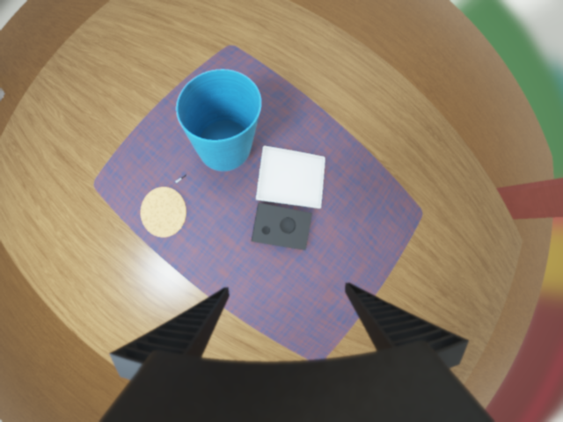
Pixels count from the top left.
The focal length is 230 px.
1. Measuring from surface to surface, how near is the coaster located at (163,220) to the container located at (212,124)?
approximately 0.070 meters
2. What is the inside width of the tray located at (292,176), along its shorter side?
approximately 0.093 meters
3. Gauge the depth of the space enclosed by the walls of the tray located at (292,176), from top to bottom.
approximately 0.010 meters
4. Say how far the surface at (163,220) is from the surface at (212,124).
approximately 0.193 meters
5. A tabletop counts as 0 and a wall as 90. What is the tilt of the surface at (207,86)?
approximately 90 degrees
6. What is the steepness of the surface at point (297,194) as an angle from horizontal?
approximately 0 degrees
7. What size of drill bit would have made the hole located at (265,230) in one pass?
approximately 0.014 meters
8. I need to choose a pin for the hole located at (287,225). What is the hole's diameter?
approximately 0.028 meters
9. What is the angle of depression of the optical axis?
approximately 79 degrees
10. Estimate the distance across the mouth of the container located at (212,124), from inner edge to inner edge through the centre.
approximately 0.099 meters
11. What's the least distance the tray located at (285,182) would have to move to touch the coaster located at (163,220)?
approximately 0.125 meters
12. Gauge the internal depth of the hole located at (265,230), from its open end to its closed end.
approximately 0.008 meters
